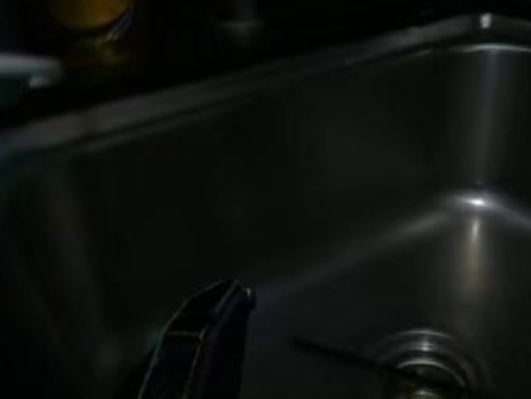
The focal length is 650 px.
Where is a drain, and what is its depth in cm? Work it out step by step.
Position in the image: (430, 377)
Endpoints: (375, 379), (481, 379)
Apparent size = 481 − 375 = 106 px
Actual size ≈ 8.6 cm
Depth = focal length × actual size / apparent size = 650 × 8.6 / 106 = 52.7 cm
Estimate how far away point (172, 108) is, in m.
0.491
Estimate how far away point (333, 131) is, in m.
0.572
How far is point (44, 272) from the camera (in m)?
0.395
